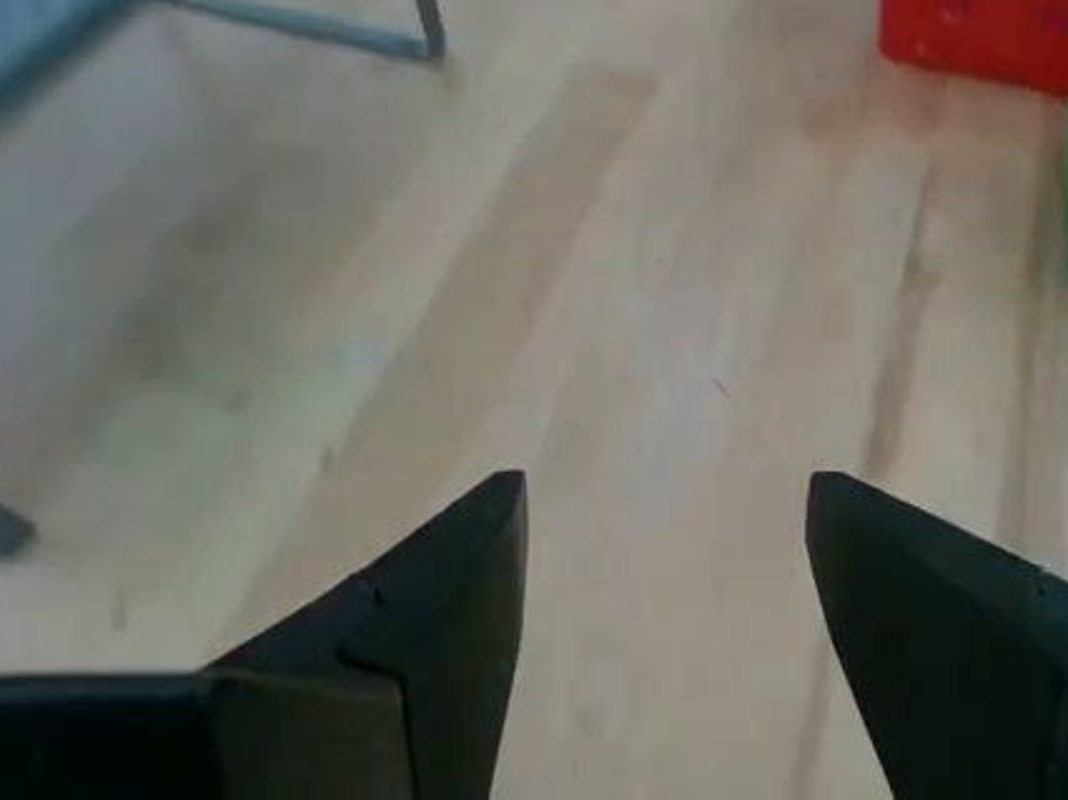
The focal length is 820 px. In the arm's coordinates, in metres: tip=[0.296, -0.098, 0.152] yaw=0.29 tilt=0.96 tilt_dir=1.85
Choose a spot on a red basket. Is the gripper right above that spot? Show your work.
Red basket: at (971, 21)
Going straight down, the gripper lands at: (631, 731)
Error right in the image ≈ 0.170 m
Error up in the image ≈ 0.304 m
Image right, in the arm's axes = (cos(yaw), sin(yaw)) = (cos(0.29), sin(0.29)) = (0.958, 0.286)
Image up, in the arm's axes = (-sin(yaw), cos(yaw)) = (-0.286, 0.958)
Move = error right × image right + error up × image up = 0.170 × (0.958, 0.286) + 0.304 × (-0.286, 0.958) = (0.076, 0.340) m
Target = tip + move = (0.296, -0.098) + (0.076, 0.340) = (0.372, 0.242) m
Length of the move = √(0.076² + 0.340²) = 0.348 m
Lined up (within 0.02 m)? 0.348 ≥ 0.02, so no
